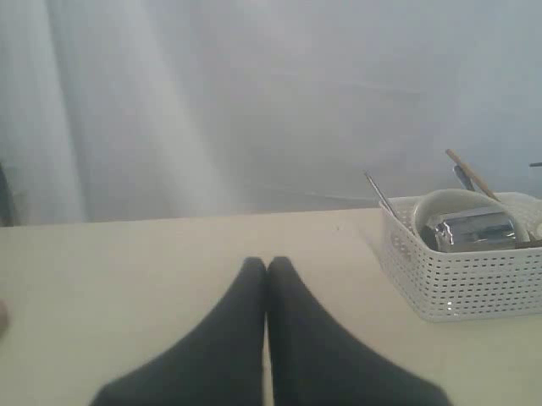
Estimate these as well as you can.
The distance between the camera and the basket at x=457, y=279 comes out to 431 mm.
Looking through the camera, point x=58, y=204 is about 778 mm away.
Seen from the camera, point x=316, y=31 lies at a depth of 731 mm.
